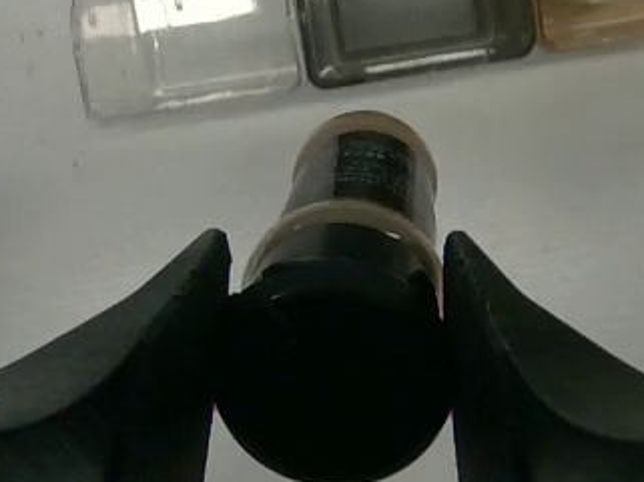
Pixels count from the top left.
Q1. At what distance from the camera does pixel (508, 209) appear? (in meters)
A1. about 0.342 meters

Q2. Pixel (390, 460) and pixel (49, 97): how much farther off is the second one? (in meters)
A2. about 0.215 meters

Q3. Estimate how far from the lens pixel (346, 308) is. (in meters)
A3. about 0.121 meters

Q4. How far does the camera sit from pixel (11, 215)? (in meters)
A4. about 0.359 meters

Q5. In terms of distance from the camera, by what margin does pixel (271, 117) exceed pixel (550, 358)? (in meters)
A5. about 0.252 meters

